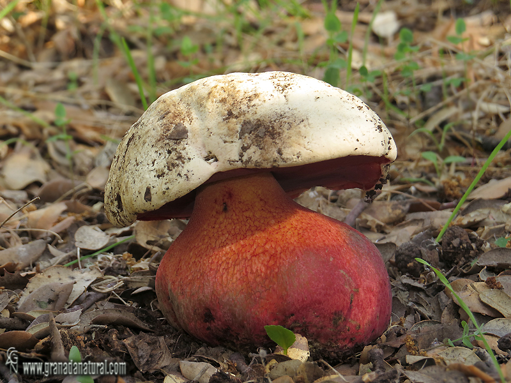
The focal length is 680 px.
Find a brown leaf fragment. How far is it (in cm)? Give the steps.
Position in the image: (65, 278)
Endpoints: (27, 285), (102, 275)
Size in pixels = sqrt((102 - 27)^2 + (285 - 275)^2) = 76 px
Actual size: about 4.2 cm
Depth = focal length * actual size / size in pixels = 680 * 4.2 / 76 = 37.6 cm
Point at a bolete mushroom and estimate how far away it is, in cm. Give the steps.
Position in the image: (255, 209)
Endpoints: (186, 87), (342, 355)
Size in pixels = sqrt((342 - 186)^2 + (355 - 87)^2) = 310 px
Actual size: about 13.8 cm
Depth = focal length * actual size / size in pixels = 680 * 13.8 / 310 = 30.3 cm
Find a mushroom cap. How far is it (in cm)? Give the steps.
Position in the image: (245, 143)
Endpoints: (112, 163), (381, 120)
Size in pixels = sqrt((381 - 112)^2 + (163 - 120)^2) = 272 px
Actual size: about 11.9 cm
Depth = focal length * actual size / size in pixels = 680 * 11.9 / 272 = 29.8 cm
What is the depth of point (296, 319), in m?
0.29
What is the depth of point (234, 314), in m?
0.30
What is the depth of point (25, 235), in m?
0.44
